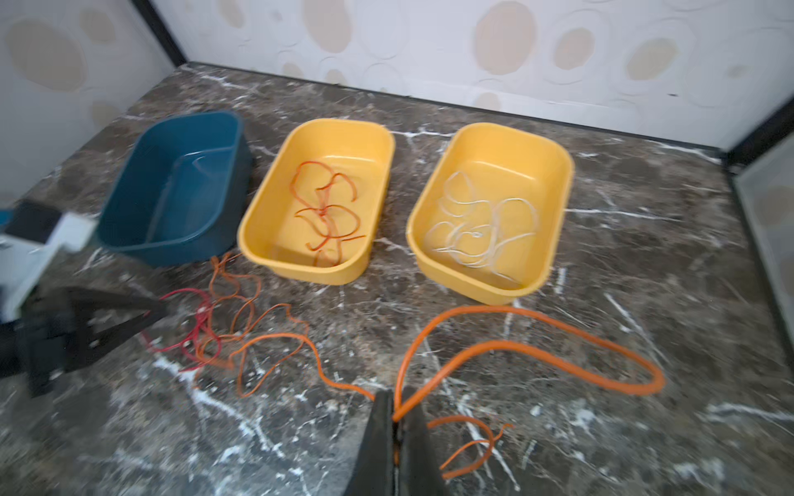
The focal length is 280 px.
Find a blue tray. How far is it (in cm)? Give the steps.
Pixel: (172, 212)
Edges: (156, 265), (200, 113)
Size in the image = √((200 - 156)² + (265 - 113)²) = 158 px
Actual size ≈ 24.7 cm
Distance from the camera = focal length × actual size / size in the image = 280 × 24.7 / 158 = 43.8 cm
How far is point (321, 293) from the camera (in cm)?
36.4
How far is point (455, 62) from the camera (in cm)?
52.4
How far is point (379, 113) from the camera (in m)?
0.54
